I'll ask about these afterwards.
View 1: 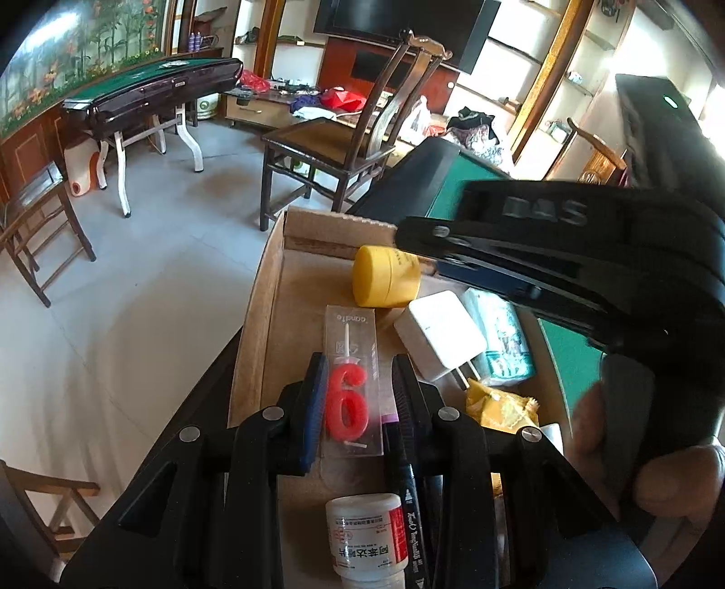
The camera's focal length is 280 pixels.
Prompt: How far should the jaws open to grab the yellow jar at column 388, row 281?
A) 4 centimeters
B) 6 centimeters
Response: A

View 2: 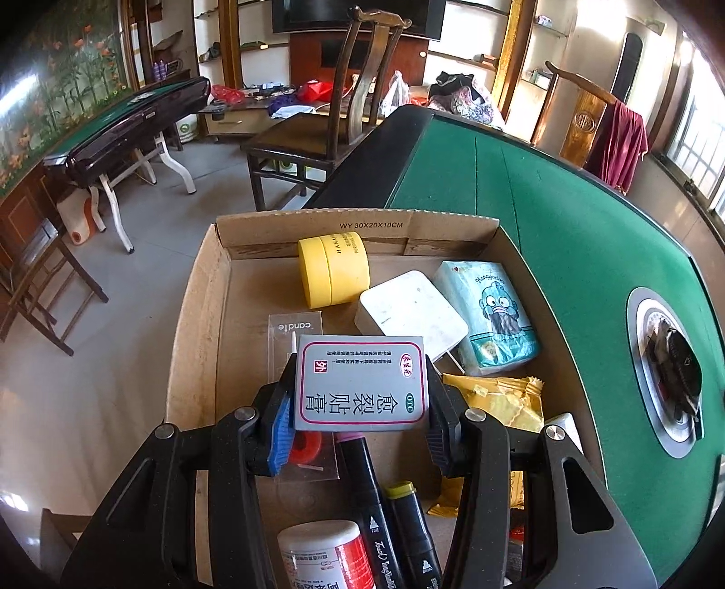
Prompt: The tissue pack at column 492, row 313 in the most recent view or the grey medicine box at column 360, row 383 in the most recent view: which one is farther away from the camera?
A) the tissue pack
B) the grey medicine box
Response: A

